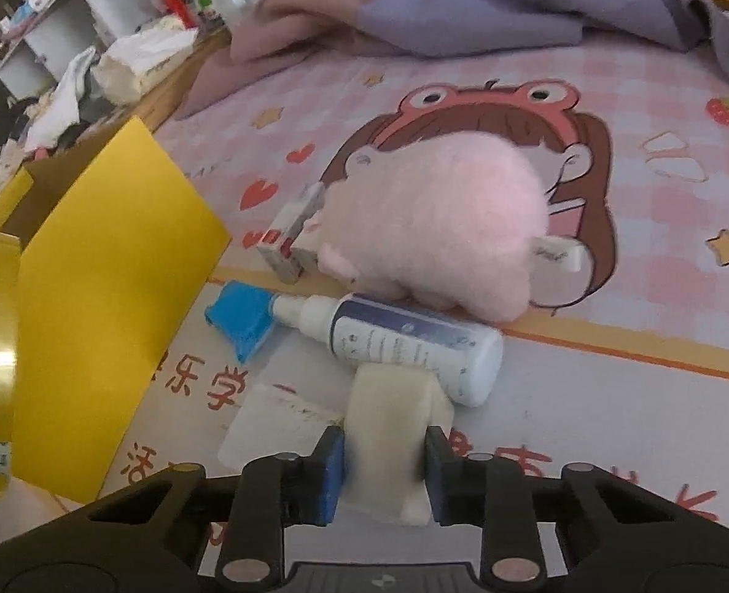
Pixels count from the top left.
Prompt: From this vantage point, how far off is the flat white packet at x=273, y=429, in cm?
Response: Approximately 18.5 cm.

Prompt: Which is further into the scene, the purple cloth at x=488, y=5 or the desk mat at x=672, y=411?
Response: The purple cloth is the farther one.

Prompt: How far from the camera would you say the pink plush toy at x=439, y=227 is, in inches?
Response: 6.9 in, roughly.

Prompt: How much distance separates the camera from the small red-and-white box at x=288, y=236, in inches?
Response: 10.0 in from the camera.

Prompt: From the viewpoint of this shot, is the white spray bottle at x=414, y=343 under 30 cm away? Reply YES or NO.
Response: YES.

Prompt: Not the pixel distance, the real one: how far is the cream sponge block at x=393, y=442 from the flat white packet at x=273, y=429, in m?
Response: roughly 0.075 m

